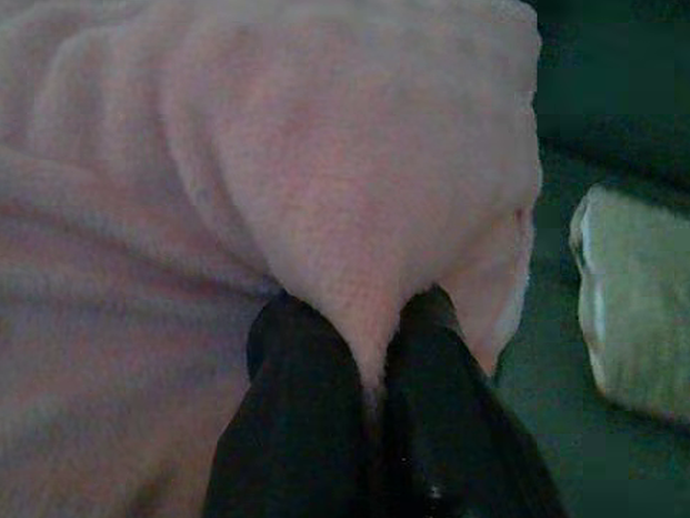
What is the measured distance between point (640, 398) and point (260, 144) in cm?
43.9

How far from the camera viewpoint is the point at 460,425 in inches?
2.50

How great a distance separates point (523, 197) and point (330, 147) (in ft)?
0.18

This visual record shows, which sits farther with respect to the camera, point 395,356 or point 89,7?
point 89,7

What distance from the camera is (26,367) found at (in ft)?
0.27

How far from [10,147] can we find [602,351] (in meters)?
0.48

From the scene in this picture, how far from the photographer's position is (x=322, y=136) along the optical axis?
0.281ft

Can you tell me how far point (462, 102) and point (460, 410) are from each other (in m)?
0.07

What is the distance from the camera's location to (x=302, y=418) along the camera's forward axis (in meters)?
0.06

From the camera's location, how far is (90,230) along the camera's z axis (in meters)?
0.09

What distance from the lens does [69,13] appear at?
11.4cm

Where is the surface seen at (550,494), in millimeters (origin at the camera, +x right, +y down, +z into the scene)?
(22, 25, 62)

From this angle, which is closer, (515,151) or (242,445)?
(242,445)

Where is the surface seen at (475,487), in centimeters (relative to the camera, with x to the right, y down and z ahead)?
(1.3, 2.3, 5.9)

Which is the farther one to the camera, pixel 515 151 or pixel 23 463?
pixel 515 151

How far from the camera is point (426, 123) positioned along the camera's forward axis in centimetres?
9.6

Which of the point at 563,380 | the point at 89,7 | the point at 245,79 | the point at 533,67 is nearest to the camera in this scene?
the point at 245,79

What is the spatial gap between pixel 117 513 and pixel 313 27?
85 mm

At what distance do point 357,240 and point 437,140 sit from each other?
2.8 cm

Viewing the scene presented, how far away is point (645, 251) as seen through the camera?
566 millimetres

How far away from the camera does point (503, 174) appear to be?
113 mm

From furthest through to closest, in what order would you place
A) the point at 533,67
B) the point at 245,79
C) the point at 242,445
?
the point at 533,67
the point at 245,79
the point at 242,445

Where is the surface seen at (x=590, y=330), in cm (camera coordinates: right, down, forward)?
(21.1, 6.2, 51.4)
